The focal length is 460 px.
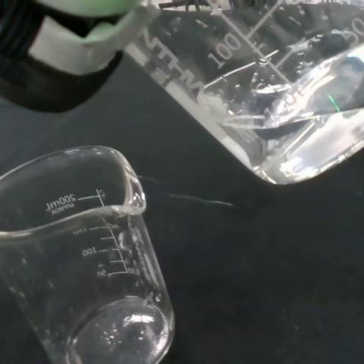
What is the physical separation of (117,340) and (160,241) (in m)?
0.085

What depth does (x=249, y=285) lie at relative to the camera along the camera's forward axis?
0.846ft

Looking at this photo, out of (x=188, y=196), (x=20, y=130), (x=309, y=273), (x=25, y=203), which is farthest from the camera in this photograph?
(x=20, y=130)

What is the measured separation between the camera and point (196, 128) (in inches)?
17.93

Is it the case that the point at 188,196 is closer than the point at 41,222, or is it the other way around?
the point at 41,222

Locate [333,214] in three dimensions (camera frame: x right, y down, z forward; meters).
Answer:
(0.095, 0.020, 0.293)

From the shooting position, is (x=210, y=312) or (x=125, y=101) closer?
(x=210, y=312)

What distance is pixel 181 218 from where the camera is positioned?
1.079 feet

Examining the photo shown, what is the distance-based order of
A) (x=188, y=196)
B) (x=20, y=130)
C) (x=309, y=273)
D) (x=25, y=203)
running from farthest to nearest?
1. (x=20, y=130)
2. (x=188, y=196)
3. (x=309, y=273)
4. (x=25, y=203)

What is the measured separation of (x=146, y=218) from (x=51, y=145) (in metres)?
0.213

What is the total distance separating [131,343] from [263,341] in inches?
2.63

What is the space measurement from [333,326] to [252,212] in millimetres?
108

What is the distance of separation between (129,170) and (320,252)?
5.21 inches

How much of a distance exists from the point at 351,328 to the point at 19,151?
404 millimetres

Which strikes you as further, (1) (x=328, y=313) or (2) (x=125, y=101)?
(2) (x=125, y=101)

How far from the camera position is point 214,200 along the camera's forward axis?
1.111ft

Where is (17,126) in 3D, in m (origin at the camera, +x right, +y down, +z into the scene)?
(-0.205, -0.069, 0.583)

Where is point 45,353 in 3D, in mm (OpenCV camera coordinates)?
(-73, 92, 251)

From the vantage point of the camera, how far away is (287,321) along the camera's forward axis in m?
0.231

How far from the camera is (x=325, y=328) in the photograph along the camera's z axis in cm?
22.3

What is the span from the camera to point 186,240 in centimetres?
30.5

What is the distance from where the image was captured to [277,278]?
25.7 cm

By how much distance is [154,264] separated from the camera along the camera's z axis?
0.221 meters
